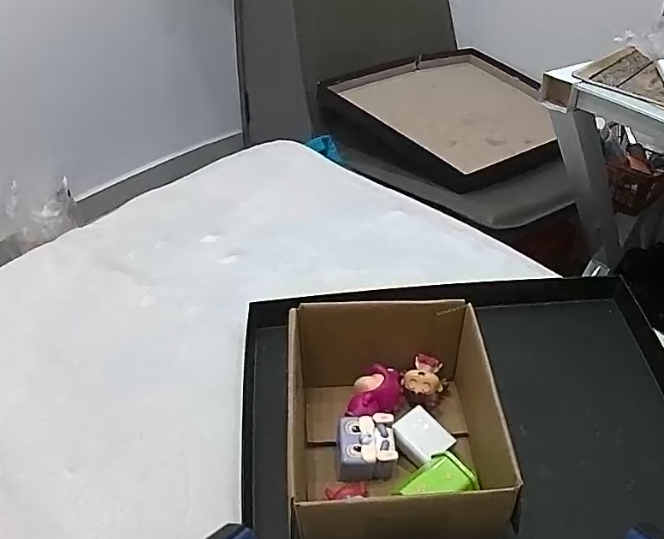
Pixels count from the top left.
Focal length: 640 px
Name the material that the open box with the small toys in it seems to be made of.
brown cardboard
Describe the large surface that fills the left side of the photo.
a plain white tabletop
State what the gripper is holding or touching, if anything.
The gripper does not appear to be holding anything; only its dark blue tips show at the bottom edge.
Pixel (183, 111) or pixel (31, 533), which one's closer?
Pixel (31, 533)
How far away from the viewer does the shallow black rectangular tray at (584, 409) sit? A rough figure will do.
About 0.57 m
